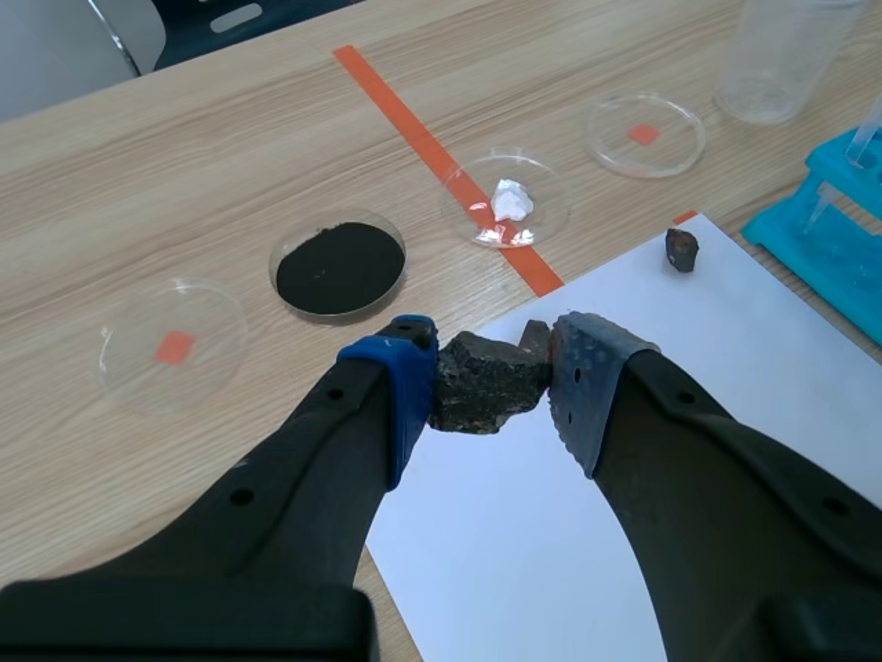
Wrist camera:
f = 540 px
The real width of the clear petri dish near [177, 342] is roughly 90 millimetres.
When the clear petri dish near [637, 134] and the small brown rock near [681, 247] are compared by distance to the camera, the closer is the small brown rock.
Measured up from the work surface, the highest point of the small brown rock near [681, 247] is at 21 millimetres.
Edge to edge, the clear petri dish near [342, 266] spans 91 millimetres.
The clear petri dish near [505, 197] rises 15 millimetres from the work surface.
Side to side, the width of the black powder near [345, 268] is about 80 millimetres.
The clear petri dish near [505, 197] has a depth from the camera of 367 millimetres.
